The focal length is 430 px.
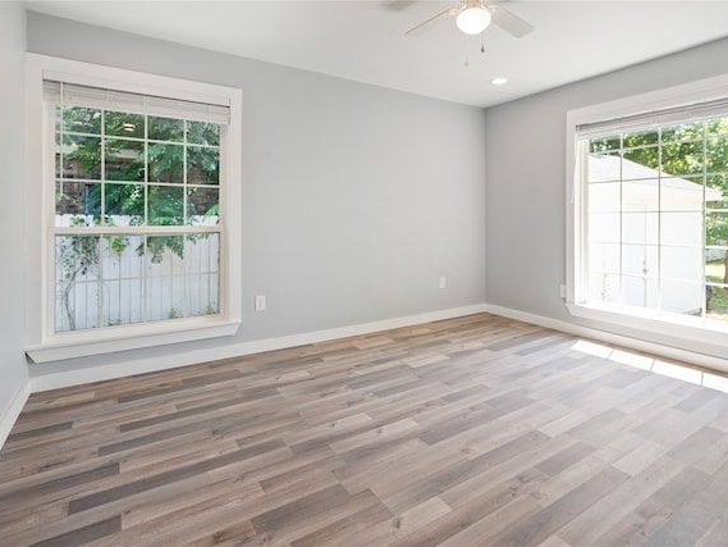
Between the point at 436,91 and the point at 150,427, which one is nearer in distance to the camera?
the point at 150,427

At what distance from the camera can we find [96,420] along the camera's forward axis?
8.33 feet

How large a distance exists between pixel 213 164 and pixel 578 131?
3.42m

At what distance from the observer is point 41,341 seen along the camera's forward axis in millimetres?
2916

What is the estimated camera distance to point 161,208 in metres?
3.42

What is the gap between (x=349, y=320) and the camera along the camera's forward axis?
428 centimetres

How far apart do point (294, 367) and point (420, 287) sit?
73.9 inches

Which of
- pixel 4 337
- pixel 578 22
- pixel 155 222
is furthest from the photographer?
pixel 155 222

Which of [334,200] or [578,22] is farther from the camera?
[334,200]

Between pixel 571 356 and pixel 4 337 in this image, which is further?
pixel 571 356

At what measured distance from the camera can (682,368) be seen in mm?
3261

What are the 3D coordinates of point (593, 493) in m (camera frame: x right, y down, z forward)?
(0.97, 0.94, 1.79)

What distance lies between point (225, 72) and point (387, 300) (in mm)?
2559

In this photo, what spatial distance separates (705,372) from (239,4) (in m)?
4.21

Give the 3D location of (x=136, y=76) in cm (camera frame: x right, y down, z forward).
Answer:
(-165, -143, 315)

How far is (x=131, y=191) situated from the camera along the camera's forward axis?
3295 millimetres

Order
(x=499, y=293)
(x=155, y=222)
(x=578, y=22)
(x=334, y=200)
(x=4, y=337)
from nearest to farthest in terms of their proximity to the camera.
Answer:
(x=4, y=337)
(x=578, y=22)
(x=155, y=222)
(x=334, y=200)
(x=499, y=293)

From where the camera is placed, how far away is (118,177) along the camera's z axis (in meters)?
3.24

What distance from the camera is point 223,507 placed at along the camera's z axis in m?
1.75

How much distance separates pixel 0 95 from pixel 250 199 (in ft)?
5.46

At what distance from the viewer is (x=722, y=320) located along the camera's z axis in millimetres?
3318

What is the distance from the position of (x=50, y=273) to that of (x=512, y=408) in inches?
126

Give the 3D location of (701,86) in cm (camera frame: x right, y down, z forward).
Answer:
(259, -143, 319)
